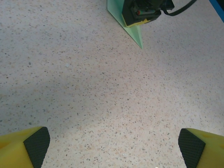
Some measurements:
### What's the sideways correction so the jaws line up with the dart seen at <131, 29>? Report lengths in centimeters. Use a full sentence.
For the fingers to line up with the dart seen at <131, 29>, the hand should shift 4.4cm to the right.

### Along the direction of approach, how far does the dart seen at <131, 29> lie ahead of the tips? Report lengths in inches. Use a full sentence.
The gripper's remaining advance to be level with the dart seen at <131, 29> is 12.5in.

